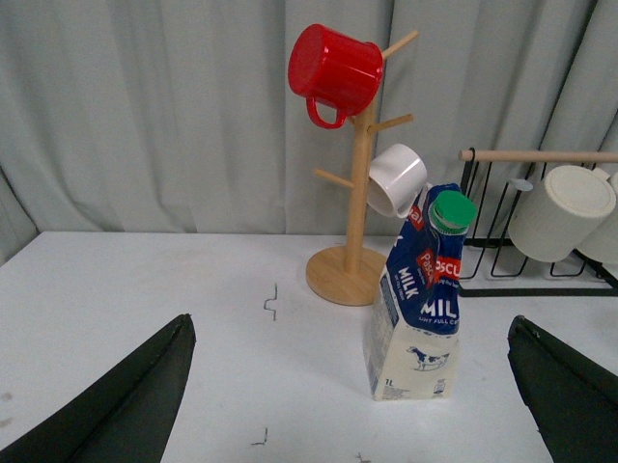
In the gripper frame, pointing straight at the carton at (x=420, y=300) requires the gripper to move down.
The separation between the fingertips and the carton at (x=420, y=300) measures 7.9 in.
